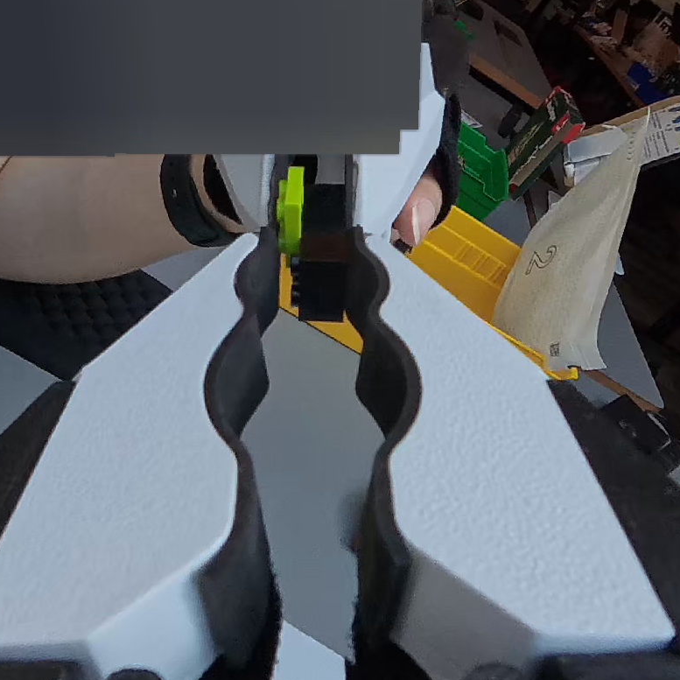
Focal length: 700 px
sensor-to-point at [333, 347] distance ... 0.64 m.
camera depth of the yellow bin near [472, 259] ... 0.79 m.
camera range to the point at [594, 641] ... 0.07 m.
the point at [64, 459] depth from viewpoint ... 0.08 m.
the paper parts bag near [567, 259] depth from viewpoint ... 0.65 m.
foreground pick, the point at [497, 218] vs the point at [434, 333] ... The point at [434, 333].
